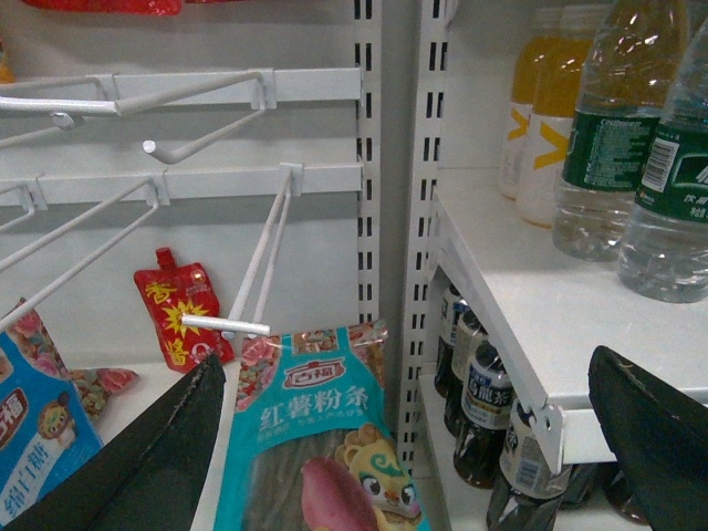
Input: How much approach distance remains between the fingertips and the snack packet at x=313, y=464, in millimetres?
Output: Still 197 millimetres.
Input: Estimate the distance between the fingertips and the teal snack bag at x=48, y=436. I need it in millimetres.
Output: About 386 millimetres.
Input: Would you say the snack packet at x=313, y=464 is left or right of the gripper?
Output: Left for the snack packet at x=313, y=464.
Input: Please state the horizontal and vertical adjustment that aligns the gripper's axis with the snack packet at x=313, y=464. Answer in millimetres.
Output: Move 57 millimetres left and 298 millimetres down.
